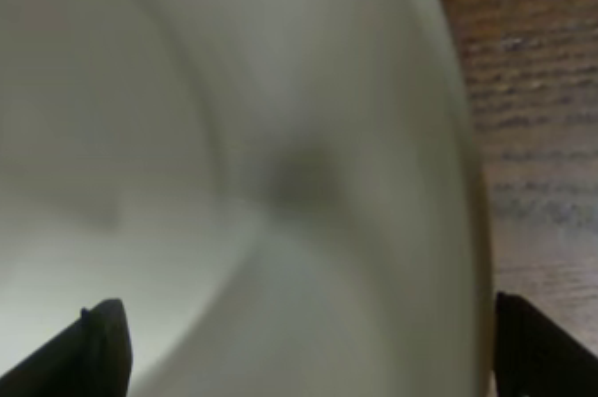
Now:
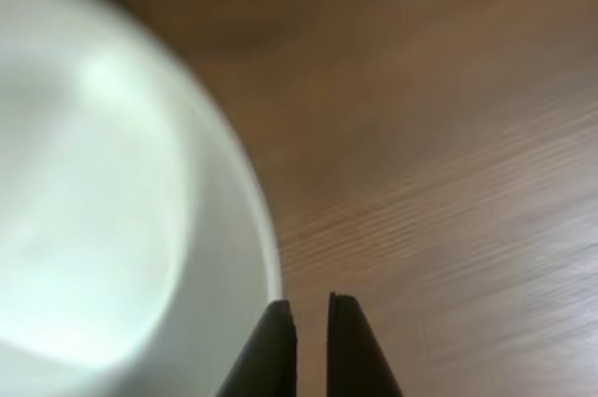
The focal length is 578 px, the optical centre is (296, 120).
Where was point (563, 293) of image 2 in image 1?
out of view
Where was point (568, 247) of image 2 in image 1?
out of view
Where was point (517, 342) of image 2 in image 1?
out of view
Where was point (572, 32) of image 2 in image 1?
out of view
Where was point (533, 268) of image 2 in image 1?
out of view
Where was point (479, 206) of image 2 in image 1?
out of view
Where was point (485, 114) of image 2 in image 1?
out of view
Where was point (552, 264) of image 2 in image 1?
out of view
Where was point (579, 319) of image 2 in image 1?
out of view
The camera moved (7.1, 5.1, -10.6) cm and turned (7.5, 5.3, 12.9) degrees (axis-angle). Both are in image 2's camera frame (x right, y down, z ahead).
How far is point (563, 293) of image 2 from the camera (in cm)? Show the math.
In image 1: out of view, so can't triangulate
Depth by eye ~ 21.9 cm
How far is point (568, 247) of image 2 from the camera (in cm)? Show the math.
In image 1: out of view, so can't triangulate
Depth by eye ~ 21.6 cm
